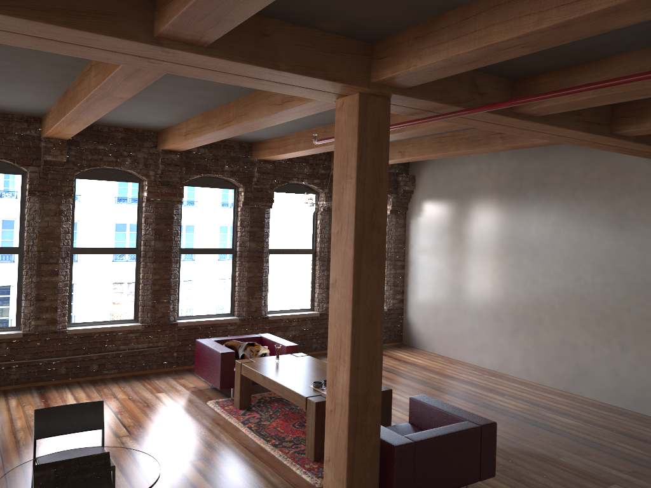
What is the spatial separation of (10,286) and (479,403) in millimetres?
6069

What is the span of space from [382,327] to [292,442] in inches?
84.1

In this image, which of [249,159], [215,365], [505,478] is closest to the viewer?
[505,478]

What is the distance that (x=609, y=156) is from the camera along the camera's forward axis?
7249mm

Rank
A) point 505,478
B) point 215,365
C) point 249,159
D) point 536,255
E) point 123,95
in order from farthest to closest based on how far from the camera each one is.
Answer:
point 249,159
point 536,255
point 215,365
point 505,478
point 123,95

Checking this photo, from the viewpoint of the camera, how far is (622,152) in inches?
250

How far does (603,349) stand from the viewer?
723 cm

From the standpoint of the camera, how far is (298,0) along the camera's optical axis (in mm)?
3130

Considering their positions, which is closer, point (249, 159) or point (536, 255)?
point (536, 255)

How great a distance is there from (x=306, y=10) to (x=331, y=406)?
270 cm

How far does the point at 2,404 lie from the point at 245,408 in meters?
2.74

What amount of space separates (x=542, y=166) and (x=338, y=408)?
5490 mm

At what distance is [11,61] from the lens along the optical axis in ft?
15.0

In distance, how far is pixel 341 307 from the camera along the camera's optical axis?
401 centimetres

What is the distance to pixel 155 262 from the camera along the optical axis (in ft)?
26.0

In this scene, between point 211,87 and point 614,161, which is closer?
point 211,87

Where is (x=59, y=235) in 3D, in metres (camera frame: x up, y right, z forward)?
(-0.22, -3.43, 7.26)

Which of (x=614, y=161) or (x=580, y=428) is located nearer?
(x=580, y=428)

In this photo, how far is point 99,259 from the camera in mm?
7689

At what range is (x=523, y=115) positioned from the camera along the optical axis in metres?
4.71

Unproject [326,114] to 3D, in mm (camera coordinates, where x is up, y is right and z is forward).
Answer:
(1160, 11, 6281)

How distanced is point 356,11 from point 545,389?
637 centimetres

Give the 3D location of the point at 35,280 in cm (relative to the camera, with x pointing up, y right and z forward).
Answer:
(-79, -366, 711)
